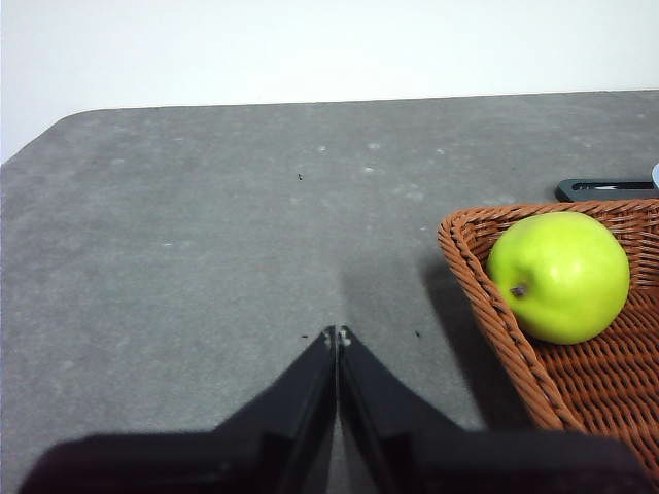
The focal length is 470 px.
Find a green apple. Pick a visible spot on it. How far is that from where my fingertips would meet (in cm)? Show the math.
Where the fingertips would meet: at (337, 342), depth ≈ 13.3 cm
Green apple: at (558, 276), depth ≈ 23.4 cm
Forward = object depth − fingertip depth = 23.4 − 13.3 = 10.1 cm
Right of the fingertips ≈ 11.0 cm
Down from the fingertips ≈ -1.3 cm
Distance = √(forward² + right² + down²) = √(10.1² + 11.0² + (-1.3)²) = 15.0 cm
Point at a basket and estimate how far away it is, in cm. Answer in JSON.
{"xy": [535, 360], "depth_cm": 20.4}
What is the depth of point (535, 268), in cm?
23.9
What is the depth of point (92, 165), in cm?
53.4
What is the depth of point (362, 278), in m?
0.352
